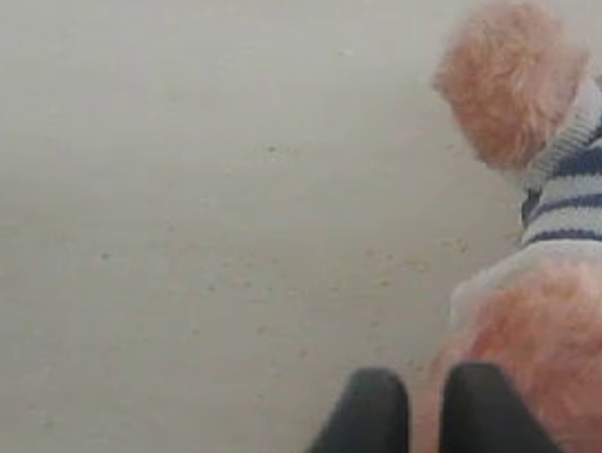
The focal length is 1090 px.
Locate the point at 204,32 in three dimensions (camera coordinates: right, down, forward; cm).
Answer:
(-4.9, -9.9, 57.0)

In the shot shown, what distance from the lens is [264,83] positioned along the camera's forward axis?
52.7 centimetres

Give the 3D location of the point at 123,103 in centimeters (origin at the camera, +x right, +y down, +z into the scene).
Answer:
(-7.9, -5.6, 51.0)

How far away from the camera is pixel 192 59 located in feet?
1.791

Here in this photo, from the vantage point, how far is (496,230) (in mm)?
435

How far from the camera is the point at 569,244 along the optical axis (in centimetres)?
27.9

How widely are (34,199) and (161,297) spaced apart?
8.2 centimetres

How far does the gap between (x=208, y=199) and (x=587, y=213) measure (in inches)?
7.76

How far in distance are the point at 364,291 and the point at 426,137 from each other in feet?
0.370

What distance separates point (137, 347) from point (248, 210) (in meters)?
0.085

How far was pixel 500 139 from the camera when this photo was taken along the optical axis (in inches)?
12.37

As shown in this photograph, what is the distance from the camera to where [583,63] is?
0.315m

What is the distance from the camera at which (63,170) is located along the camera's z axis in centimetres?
46.7

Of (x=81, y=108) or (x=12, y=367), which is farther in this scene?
(x=81, y=108)

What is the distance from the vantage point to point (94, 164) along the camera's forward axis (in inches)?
18.56

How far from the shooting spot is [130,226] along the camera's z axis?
1.431 ft

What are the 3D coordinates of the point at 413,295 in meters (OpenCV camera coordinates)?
(0.041, 0.026, 0.403)

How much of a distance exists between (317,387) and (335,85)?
203mm

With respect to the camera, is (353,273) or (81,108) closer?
(353,273)

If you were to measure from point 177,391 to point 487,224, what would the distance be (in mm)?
147
